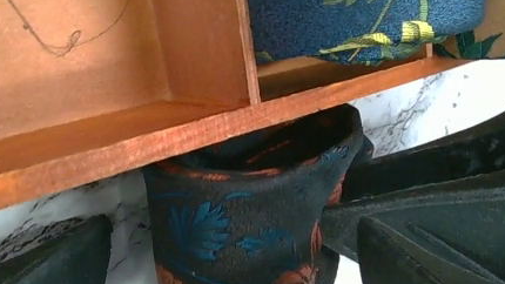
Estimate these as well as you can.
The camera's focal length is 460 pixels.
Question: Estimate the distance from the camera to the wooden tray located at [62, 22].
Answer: The wooden tray located at [62, 22] lies at roughly 131mm from the camera.

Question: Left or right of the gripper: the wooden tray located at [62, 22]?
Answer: To grasp the wooden tray located at [62, 22], the jaws have to slide left.

